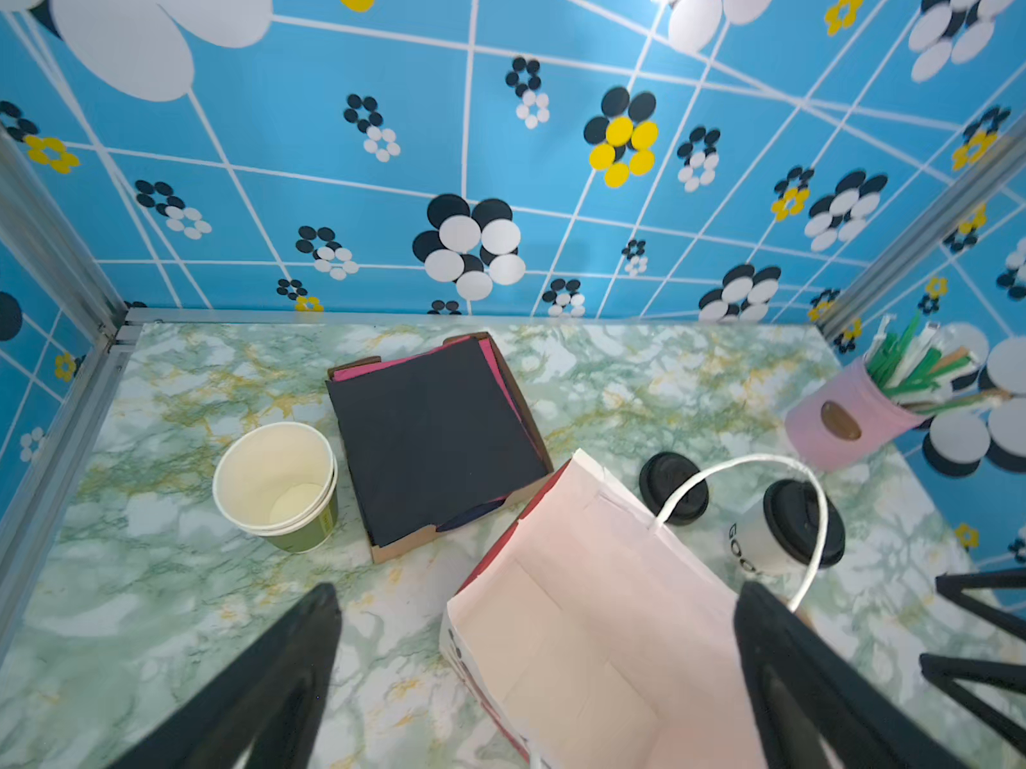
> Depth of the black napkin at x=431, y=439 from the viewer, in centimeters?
49.8 cm.
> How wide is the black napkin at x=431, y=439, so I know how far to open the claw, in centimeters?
19.8 cm.
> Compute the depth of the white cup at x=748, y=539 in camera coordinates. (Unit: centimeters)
50.8 cm.
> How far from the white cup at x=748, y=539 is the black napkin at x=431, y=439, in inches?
15.2 in.
